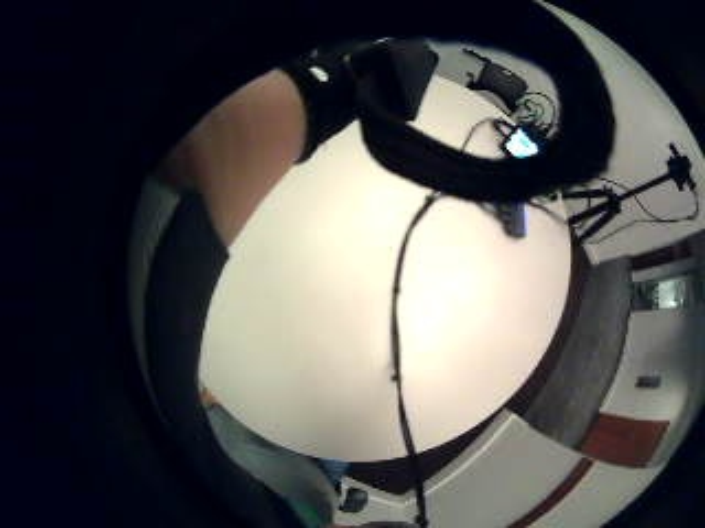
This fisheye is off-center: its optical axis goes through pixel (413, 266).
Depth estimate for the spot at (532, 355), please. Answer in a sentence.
The depth is 10.3 in.
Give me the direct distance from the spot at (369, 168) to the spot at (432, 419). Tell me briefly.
16.7 in or so.
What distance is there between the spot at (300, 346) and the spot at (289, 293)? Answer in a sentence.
The distance is about 3.1 in.
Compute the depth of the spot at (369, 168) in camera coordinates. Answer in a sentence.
Its depth is about 10.7 in.
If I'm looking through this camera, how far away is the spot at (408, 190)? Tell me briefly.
Approximately 11.0 in.
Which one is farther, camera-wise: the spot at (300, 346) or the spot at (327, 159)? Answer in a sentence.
That would be the spot at (327, 159).
